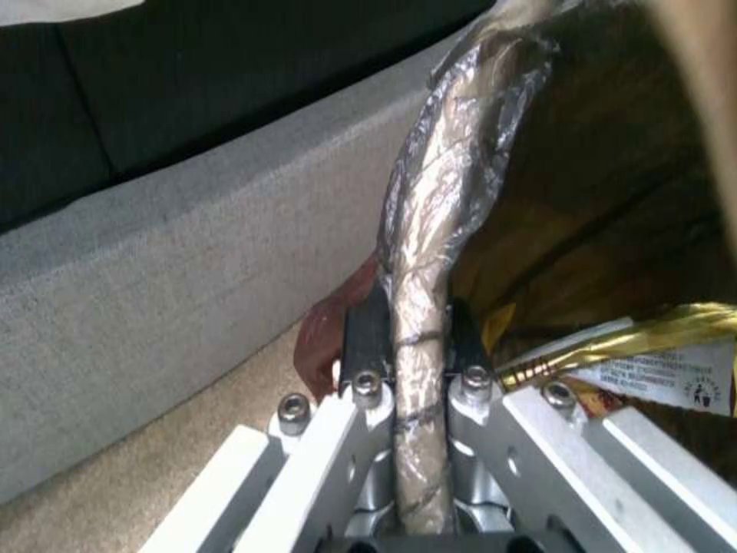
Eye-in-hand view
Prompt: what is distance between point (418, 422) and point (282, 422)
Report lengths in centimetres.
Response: 3.5 cm

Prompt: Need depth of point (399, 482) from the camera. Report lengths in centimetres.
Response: 9.8 cm

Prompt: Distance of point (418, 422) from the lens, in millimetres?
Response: 99 mm

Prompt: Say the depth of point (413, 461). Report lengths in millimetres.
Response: 97 mm

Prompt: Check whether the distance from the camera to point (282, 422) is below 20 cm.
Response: yes

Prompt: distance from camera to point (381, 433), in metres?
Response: 0.096 m

